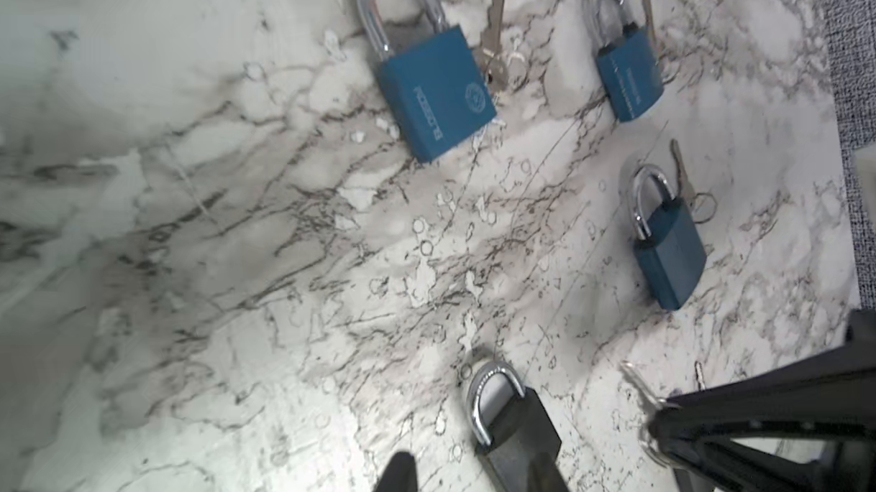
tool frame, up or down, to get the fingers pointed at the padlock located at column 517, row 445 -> down
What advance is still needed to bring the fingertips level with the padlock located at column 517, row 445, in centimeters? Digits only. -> 6.2
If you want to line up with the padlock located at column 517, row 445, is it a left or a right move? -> right
